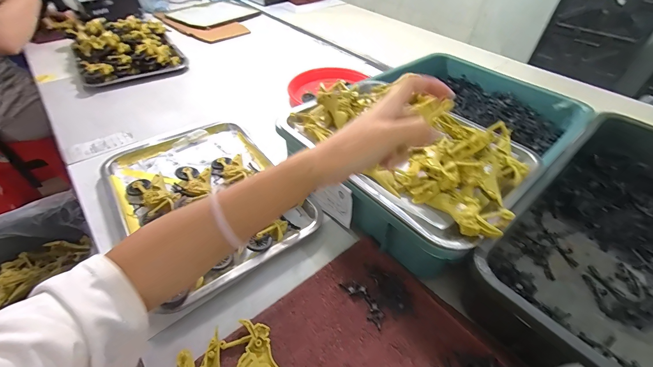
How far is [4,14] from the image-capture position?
81.3 centimetres

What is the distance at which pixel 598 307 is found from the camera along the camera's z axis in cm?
37.5

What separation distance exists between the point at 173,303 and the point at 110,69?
0.695 meters

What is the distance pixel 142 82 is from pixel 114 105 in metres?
0.091

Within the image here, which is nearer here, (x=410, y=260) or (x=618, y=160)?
(x=410, y=260)

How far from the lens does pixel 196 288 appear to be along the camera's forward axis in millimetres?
367

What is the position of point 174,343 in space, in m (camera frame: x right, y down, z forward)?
(-0.175, 0.183, 0.335)

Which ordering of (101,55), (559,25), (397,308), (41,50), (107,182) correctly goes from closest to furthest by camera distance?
(397,308) < (107,182) < (101,55) < (41,50) < (559,25)

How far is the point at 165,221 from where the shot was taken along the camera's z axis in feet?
0.868

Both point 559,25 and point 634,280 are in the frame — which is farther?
point 559,25

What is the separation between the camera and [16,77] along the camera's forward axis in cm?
100.1

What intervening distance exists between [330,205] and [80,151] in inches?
20.20

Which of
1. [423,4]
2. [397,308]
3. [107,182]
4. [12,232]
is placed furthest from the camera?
[423,4]

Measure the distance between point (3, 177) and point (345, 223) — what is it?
1483mm

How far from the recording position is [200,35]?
3.325ft

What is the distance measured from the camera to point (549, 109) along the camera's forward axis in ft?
1.984

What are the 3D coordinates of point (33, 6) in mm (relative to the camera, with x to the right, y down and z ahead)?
(-872, -528, 869)

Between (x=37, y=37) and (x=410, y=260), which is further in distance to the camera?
(x=37, y=37)

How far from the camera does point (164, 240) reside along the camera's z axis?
25.6cm

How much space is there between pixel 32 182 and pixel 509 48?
2609 millimetres

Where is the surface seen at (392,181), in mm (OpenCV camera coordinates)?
(88, -2, 386)

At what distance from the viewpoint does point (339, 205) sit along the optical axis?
0.442 m

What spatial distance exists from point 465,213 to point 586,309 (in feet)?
0.716
